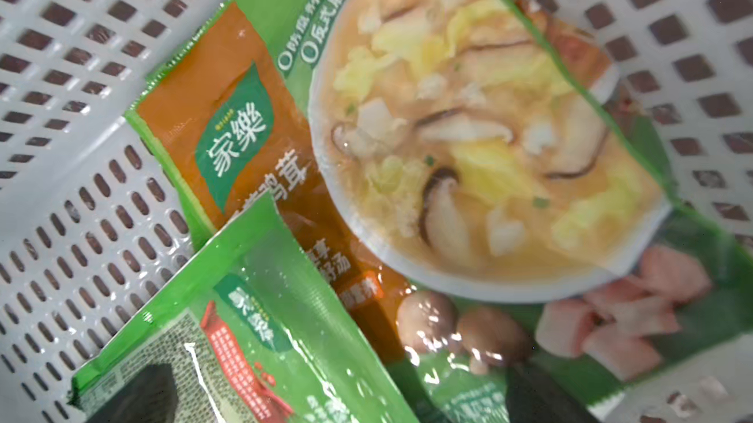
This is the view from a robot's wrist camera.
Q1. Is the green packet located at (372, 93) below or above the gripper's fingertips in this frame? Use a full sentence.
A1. The green packet located at (372, 93) appears above the gripper's fingertips in the frame.

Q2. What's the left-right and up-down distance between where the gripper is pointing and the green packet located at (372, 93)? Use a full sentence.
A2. For the TCP to aim directly at the green packet located at (372, 93), the required in-plane correction is 0.9 cm right and 5.4 cm up.

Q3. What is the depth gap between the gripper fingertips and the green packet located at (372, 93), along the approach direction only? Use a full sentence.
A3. Ignoring sideways offset, the green packet located at (372, 93) is ahead of the fingertips along the approach axis by 4.7 cm.

